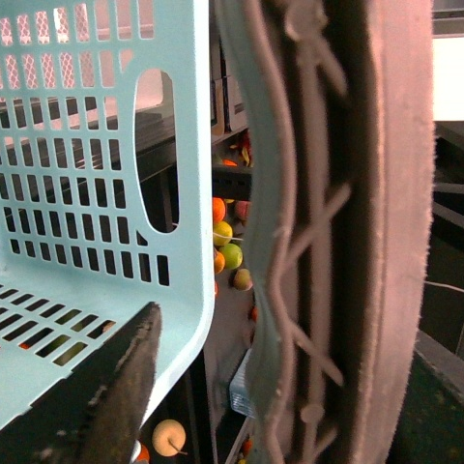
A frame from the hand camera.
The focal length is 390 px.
(1) Quick one: lateral offset from the jaws to the teal basket @ (45, 255)?
Solution: Left: 16.4 centimetres
(2) How far forward must the end effector still travel before its fingertips come level with the teal basket @ (45, 255)?
Solution: ~19.1 centimetres
